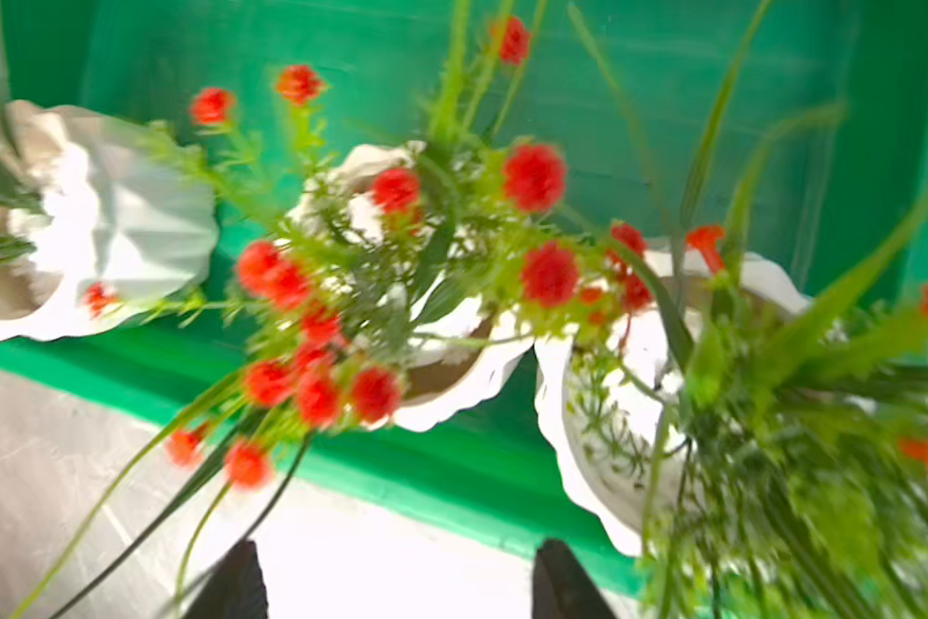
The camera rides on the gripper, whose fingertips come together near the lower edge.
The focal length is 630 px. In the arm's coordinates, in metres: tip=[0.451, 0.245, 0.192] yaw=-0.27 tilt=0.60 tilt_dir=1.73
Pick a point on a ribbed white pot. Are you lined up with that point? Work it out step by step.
Ribbed white pot: at (121, 232)
Where the gripper would land if it went straight down: (515, 383)
Error right in the image ≈ -0.143 m
Error up in the image ≈ 0.056 m
Image right, in the arm's axes = (cos(yaw), sin(yaw)) = (cos(-0.27), sin(-0.27)) = (0.964, -0.267)
Image up, in the arm's axes = (-sin(yaw), cos(yaw)) = (0.267, 0.964)
Move = error right * image right + error up * image up = -0.143 * (0.964, -0.267) + 0.056 * (0.267, 0.964) = (-0.123, 0.092) m
Goal = tip + move = (0.451, 0.245) + (-0.123, 0.092) = (0.328, 0.337) m
Distance to move = sqrt((-0.123)^2 + 0.092^2) = 0.154 m
Lined up (within 0.02 m)? 0.154 >= 0.02, so no
